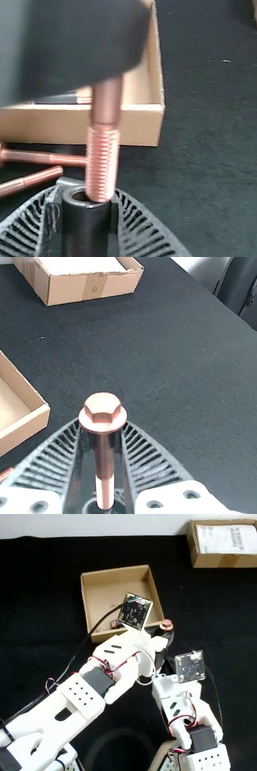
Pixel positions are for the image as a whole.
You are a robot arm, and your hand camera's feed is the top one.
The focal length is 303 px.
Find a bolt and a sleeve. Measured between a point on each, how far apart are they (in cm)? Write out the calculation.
Bolt: at (101, 163), depth ≈ 11.2 cm
Sleeve: at (84, 245), depth ≈ 12.0 cm
Offset in the image plane ≈ 3.4 cm
Depth offset = 12.0 - 11.2 = 0.8 cm
Total distance = √(offset in the image plane² + depth offset²) = √(3.4² + 0.8²) = 3.5 cm
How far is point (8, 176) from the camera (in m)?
0.224
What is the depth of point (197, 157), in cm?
23.2
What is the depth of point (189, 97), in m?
0.272
